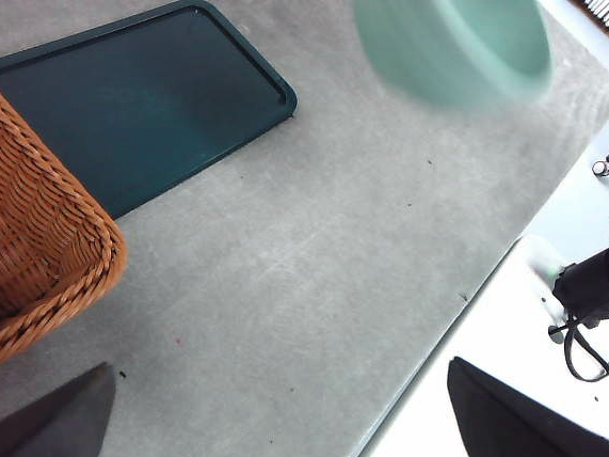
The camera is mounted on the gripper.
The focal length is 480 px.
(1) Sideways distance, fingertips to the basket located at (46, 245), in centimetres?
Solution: 15.9 centimetres to the left, approximately.
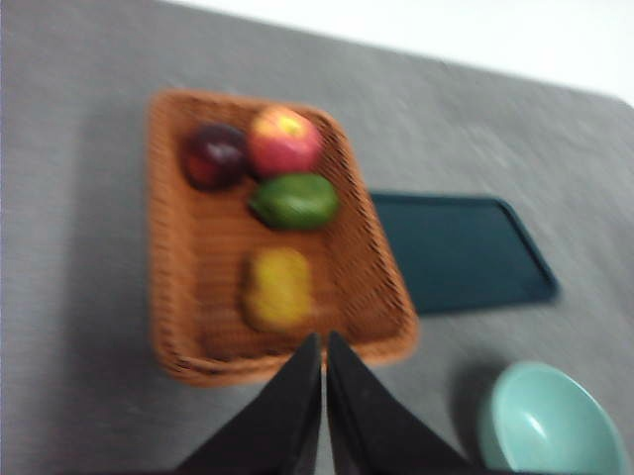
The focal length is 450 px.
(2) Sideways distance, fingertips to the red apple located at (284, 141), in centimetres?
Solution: 3.8 centimetres to the left, approximately.
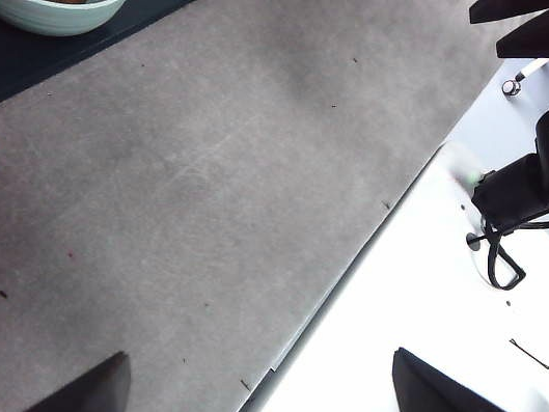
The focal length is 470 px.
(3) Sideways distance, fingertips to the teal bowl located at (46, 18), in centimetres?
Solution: 13.4 centimetres to the left, approximately.
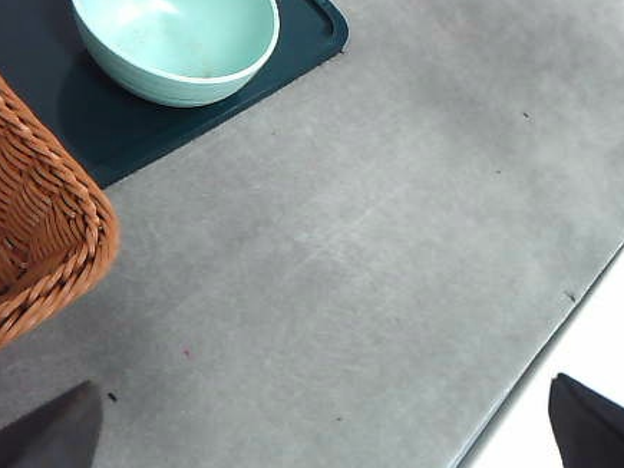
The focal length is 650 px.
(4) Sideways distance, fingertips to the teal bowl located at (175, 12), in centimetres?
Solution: 10.2 centimetres to the left, approximately.
